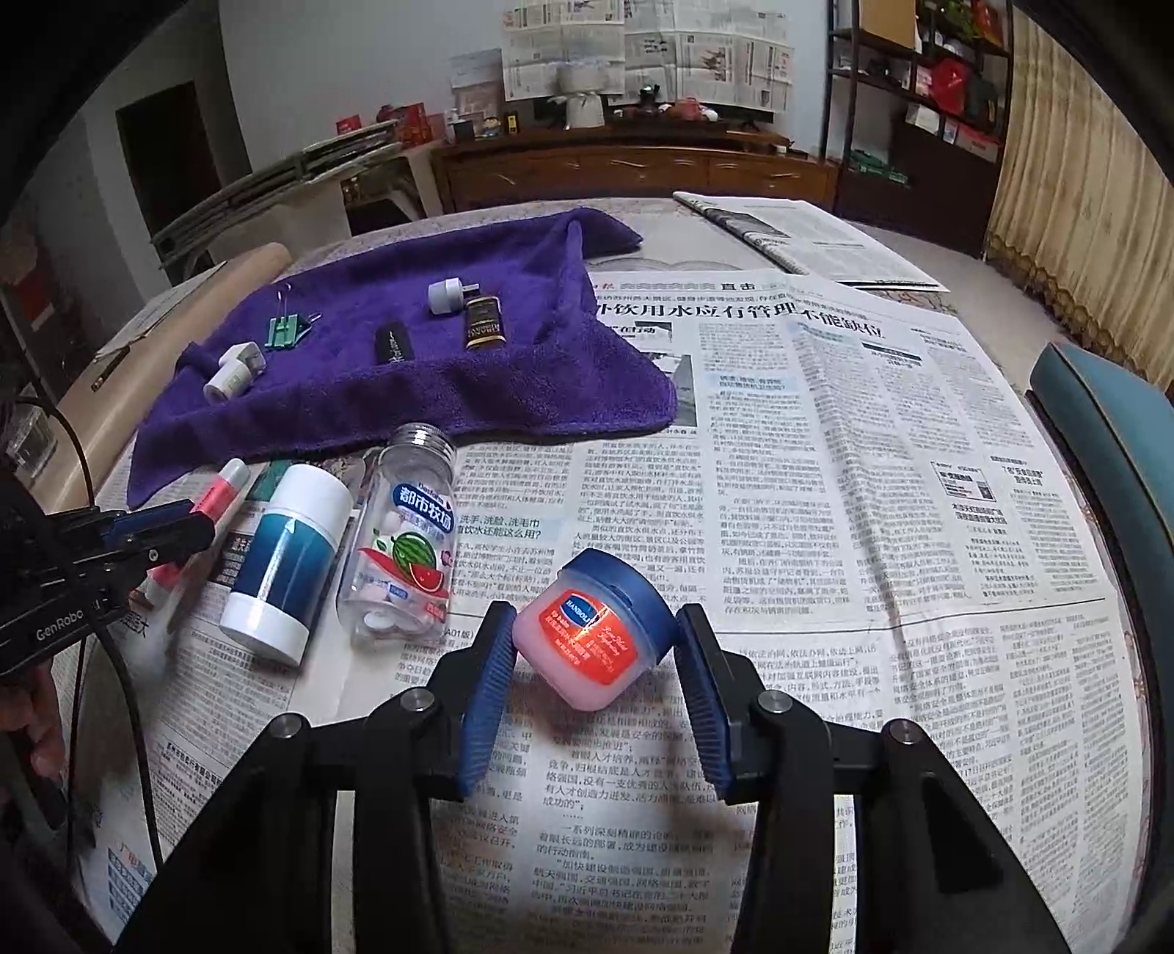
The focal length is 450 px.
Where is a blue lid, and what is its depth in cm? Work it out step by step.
Pixel: (629, 592)
Edges: (582, 551), (675, 643)
Size in pixels = sqrt((675 - 582)^2 + (643 - 551)^2) = 131 px
True size ≈ 3.4 cm
Distance from the camera = focal length * true size / size in pixels = 450 * 3.4 / 131 = 11.7 cm
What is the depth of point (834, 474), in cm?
18.0
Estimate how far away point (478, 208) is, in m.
1.757
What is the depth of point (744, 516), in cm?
17.1
